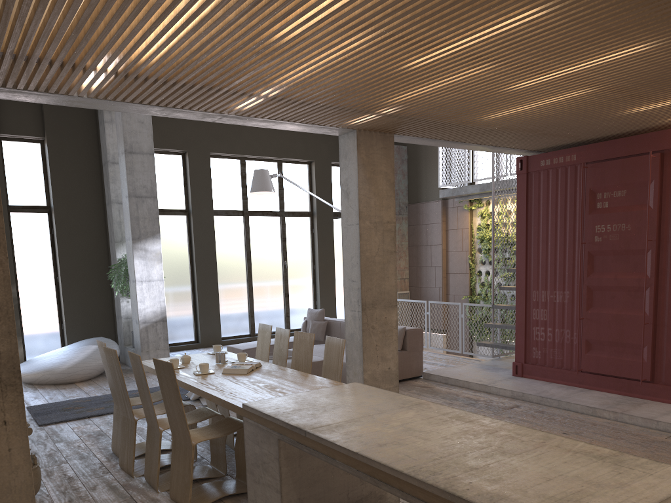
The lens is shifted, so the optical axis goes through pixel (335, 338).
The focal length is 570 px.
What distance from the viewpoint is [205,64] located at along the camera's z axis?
3.94m

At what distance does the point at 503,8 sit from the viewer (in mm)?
3200

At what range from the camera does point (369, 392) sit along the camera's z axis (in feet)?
14.0

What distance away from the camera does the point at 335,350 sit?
527cm

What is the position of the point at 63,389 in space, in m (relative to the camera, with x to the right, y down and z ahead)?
(-4.29, 0.81, 9.07)

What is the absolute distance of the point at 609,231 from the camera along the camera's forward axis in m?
6.99

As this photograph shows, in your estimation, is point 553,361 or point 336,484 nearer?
point 336,484

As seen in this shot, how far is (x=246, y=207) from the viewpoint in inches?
525

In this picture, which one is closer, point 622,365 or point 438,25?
point 438,25

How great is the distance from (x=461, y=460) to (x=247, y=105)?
3713 millimetres

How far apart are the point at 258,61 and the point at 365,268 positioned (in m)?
2.82

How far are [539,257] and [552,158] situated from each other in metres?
1.31

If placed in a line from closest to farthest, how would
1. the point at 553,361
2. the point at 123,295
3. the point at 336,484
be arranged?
the point at 336,484, the point at 553,361, the point at 123,295

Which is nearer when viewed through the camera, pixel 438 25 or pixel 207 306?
pixel 438 25

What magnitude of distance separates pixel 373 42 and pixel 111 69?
6.01 feet

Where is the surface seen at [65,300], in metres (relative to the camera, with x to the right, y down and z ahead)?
(-5.11, -0.70, 10.89)

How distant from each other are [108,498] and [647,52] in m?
5.30

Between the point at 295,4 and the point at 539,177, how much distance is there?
556 cm

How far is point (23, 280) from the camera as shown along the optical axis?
35.2 ft

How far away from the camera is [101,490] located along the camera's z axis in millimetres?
4936

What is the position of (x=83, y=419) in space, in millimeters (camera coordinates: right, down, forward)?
(-3178, 1028, 7247)

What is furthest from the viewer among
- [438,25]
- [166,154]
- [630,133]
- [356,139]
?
[166,154]

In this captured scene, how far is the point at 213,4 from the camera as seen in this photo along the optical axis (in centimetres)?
306
